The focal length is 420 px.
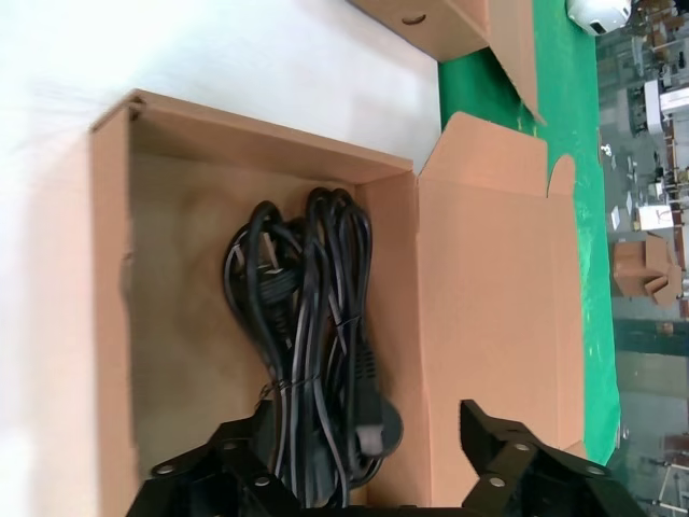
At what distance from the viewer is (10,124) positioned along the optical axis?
16.4cm

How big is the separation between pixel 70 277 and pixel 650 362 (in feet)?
17.219

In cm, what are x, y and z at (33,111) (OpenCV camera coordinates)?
(-12.8, -6.1, 17.0)

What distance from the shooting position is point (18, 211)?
0.164 meters

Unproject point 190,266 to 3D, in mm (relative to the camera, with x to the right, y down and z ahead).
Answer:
(-77, 3, 207)

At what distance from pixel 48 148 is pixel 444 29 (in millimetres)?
317

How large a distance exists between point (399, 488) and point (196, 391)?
149mm

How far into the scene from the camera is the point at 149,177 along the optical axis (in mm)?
195

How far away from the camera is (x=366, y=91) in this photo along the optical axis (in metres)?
0.330

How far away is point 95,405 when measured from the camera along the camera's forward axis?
0.593 feet

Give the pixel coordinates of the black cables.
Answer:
(313, 324)

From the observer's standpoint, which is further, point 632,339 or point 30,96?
point 632,339

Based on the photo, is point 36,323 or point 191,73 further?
point 191,73

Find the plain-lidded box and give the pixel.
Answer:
[490, 303]

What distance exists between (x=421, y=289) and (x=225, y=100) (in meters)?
0.158

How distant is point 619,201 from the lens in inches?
155.45

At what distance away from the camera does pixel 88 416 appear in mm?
179

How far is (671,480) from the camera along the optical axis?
4112 millimetres

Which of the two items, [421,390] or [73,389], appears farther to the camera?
[421,390]
